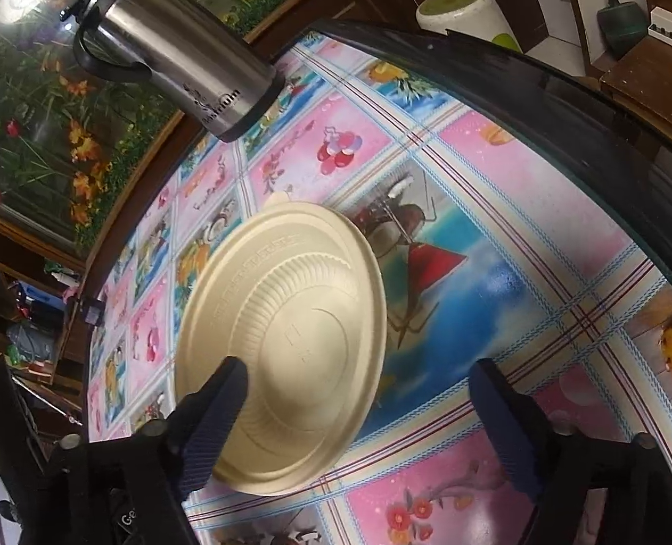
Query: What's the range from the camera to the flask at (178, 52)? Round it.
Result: approx. 28 cm
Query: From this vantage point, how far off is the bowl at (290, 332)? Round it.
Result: approx. 20 cm
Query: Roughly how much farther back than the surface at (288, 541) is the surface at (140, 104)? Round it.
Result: approx. 84 cm
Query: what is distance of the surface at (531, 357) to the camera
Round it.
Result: approx. 11 cm
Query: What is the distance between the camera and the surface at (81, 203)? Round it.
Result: approx. 110 cm
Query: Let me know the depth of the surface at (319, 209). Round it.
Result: approx. 15 cm
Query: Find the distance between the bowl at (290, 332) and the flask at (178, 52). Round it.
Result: approx. 34 cm
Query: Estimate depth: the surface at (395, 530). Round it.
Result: approx. 11 cm
